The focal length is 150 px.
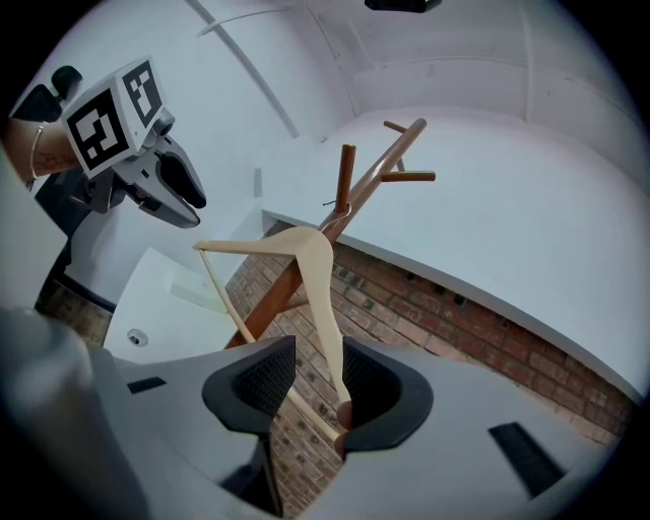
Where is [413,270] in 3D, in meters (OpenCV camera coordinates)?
(0.290, 0.036, 0.458)

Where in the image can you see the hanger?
[304,250]

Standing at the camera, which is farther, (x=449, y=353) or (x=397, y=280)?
(x=397, y=280)

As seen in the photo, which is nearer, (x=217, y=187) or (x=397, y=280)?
(x=397, y=280)

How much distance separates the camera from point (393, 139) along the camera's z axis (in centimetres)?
80.2

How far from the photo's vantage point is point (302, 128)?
3.432 ft

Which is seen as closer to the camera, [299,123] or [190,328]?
[190,328]

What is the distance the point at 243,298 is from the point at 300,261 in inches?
34.65

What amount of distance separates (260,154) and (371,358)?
4.283ft

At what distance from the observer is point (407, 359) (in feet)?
0.219

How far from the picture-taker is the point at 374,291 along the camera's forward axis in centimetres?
56.0

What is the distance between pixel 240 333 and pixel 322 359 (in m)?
0.442

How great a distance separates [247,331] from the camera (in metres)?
0.169

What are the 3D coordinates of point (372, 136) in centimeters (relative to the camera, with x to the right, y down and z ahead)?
(35.5, -92.2, 94.1)

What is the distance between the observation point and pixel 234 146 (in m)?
0.818

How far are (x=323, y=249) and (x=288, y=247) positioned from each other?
0.045 meters

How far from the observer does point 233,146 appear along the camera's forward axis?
2.670 ft

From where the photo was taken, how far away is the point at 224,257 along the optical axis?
991 mm
